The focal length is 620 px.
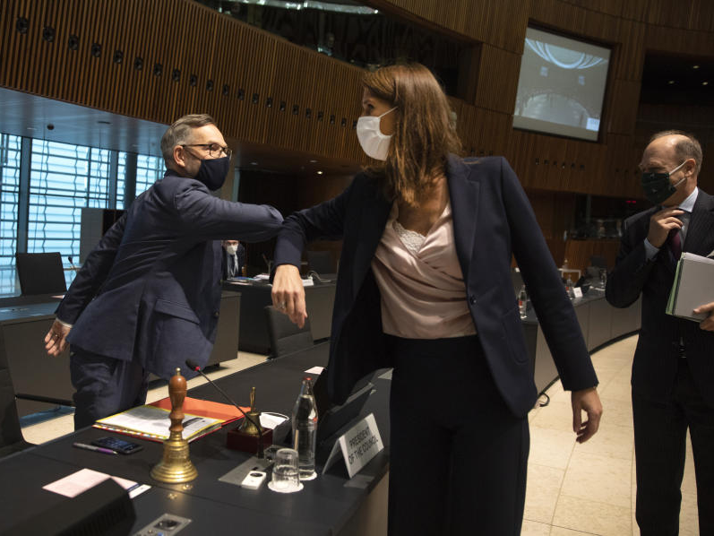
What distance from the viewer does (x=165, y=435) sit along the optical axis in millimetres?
1667

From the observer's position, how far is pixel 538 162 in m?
13.9

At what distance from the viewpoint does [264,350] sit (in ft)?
21.6

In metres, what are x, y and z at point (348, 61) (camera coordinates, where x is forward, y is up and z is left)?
(9.83, 3.27, 0.13)

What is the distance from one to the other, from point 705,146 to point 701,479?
15261 millimetres

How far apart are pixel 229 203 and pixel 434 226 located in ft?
2.15

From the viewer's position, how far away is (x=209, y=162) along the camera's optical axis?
1.93 meters

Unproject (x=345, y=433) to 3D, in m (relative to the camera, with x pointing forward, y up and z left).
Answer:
(1.58, -0.42, 0.03)

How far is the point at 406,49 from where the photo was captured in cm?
1131

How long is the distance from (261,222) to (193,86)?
6127mm

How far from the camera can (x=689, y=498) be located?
11.3ft

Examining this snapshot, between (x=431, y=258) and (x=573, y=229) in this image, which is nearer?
(x=431, y=258)

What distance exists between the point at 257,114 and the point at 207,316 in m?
6.86

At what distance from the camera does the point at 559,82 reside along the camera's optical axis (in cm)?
1385

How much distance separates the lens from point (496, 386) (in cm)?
126

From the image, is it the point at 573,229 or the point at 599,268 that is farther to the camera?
the point at 573,229

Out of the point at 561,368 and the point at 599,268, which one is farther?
the point at 599,268

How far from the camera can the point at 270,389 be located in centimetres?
232

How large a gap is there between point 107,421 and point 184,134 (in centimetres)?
88

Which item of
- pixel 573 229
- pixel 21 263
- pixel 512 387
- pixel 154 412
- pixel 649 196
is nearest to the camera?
pixel 512 387

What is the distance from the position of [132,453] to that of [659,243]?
178 cm

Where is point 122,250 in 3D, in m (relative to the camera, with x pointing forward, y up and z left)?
(1.88, 0.05, 0.72)

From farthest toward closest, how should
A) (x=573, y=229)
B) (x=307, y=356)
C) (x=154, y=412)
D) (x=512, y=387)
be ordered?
(x=573, y=229), (x=307, y=356), (x=154, y=412), (x=512, y=387)
